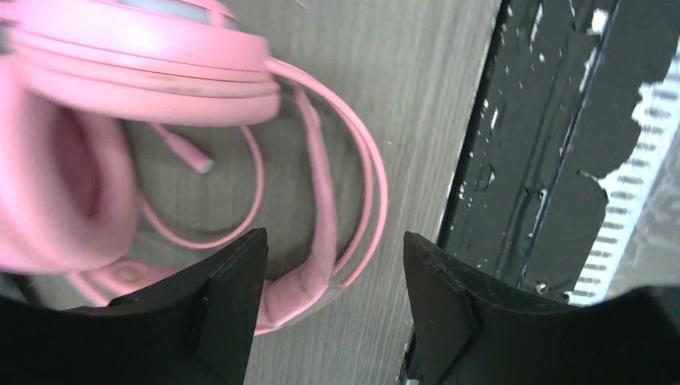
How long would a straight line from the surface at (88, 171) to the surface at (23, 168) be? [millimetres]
60mm
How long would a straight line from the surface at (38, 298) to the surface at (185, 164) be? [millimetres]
158mm
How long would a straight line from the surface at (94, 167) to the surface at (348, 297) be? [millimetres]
184mm
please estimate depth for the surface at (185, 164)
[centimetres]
22.9cm
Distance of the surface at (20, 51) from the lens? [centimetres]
12.1cm
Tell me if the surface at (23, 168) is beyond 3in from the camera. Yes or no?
Yes
